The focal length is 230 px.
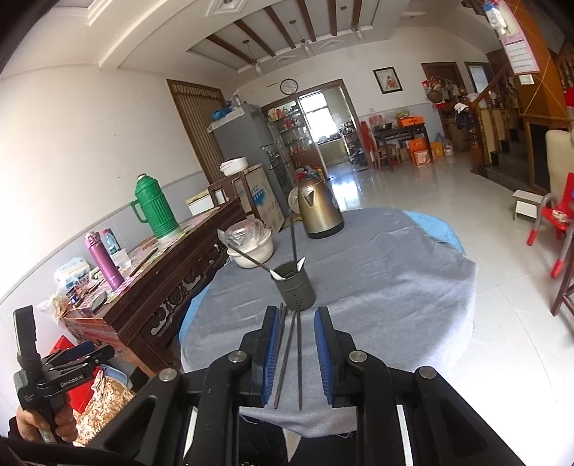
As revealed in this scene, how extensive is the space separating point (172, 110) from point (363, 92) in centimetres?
358.3

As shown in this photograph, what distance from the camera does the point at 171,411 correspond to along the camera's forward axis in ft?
0.16

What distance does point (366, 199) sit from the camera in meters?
2.91

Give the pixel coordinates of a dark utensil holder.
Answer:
[295,291]

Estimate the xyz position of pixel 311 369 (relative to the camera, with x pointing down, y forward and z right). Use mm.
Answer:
(245, 360, 42)

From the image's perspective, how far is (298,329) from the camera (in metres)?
0.47

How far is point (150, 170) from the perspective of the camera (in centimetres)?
191.9

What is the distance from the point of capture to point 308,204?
2.694 feet

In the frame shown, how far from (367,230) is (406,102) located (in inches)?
180.33

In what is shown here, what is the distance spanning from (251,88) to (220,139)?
6.876 feet

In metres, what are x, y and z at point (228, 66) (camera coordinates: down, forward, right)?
(-2.923, 3.164, -1.028)

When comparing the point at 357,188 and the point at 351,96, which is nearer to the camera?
the point at 357,188

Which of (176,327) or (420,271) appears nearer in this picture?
(420,271)

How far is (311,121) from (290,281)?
4.88 m

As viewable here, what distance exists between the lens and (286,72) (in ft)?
13.06

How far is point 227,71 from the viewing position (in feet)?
10.81

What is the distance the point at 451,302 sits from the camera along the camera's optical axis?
0.35 m

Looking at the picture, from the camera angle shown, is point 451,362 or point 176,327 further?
point 176,327
